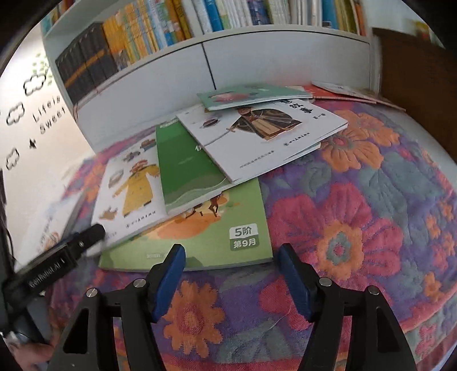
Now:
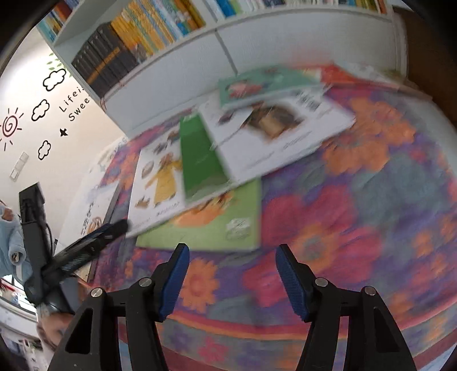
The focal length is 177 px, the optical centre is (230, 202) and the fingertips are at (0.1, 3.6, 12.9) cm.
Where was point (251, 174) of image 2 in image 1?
[248, 174]
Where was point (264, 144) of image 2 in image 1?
[259, 144]
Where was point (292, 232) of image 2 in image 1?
[310, 234]
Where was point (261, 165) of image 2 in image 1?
[259, 165]
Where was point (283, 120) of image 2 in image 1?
[276, 122]
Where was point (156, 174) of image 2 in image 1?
[125, 181]
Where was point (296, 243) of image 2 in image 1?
[319, 246]
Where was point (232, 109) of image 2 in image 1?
[217, 115]
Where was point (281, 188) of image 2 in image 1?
[285, 189]
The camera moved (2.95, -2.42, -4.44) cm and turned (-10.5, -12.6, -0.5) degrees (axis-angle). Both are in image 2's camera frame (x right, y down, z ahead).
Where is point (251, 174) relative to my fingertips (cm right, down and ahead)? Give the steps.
In image 1: (248, 174)
Lens distortion: small
Corrected for the turn = (248, 174) rotated by (10.5, 12.6, 0.5) degrees = (291, 137)
Disparity in x = 291 - 251 = 40 px
Pixels from centre = 291 - 230 = 61 px
Depth = (focal length * move right - pixels from centre * move ahead) / disparity = (177 * 2.95 - 61 * (-4.44)) / 40 = (522.15 - (-270.84)) / 40 = 792.99 / 40 = 19.8 cm
Right of the camera = (x - centre x) * depth / focal length = (251 - 230) * 19.8 / 177 = 2.3 cm
Down from the camera = (y - centre y) * depth / focal length = (174 - 202) * 19.8 / 177 = -3.1 cm
From the fingertips = (right, down, depth) - fingertips = (2.3, -3.1, 19.8) - (0.1, 3.6, 12.9) = (2.2, -6.7, 6.9) cm
If I closed now, would that point be between the fingertips? no
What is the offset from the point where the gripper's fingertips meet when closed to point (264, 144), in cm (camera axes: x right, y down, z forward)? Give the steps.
In image 1: (259, 144)
Lens distortion: small
Corrected for the turn = (259, 144) rotated by (10.5, 12.6, 0.5) degrees = (307, 100)
Disparity in y = 100 - 144 = -44 px
Pixels from centre = 100 - 202 = -102 px
Depth = (focal length * move down - pixels from centre * move ahead) / disparity = (177 * (-2.42) - (-102) * (-4.44)) / (-44) = (-428.34 - 452.88) / (-44) = -881.22 / (-44) = 20.0 cm
Right of the camera ~ 4.1 cm
Down from the camera ~ -6.8 cm
From the fingertips = (right, down, depth) - fingertips = (4.1, -6.8, 20.0) - (0.1, 3.6, 12.9) = (4.0, -10.4, 7.1) cm
If I closed now, would that point be between the fingertips? no
